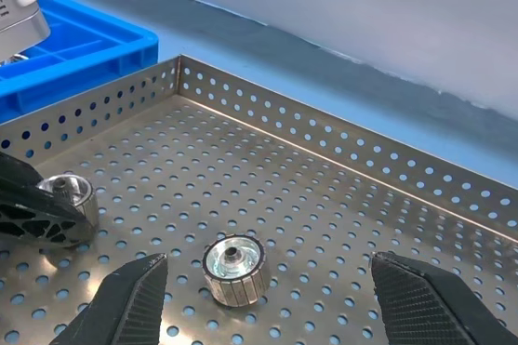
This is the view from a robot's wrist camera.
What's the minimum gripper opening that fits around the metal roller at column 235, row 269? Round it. 0.03 m.
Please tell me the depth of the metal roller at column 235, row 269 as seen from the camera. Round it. 0.20 m.
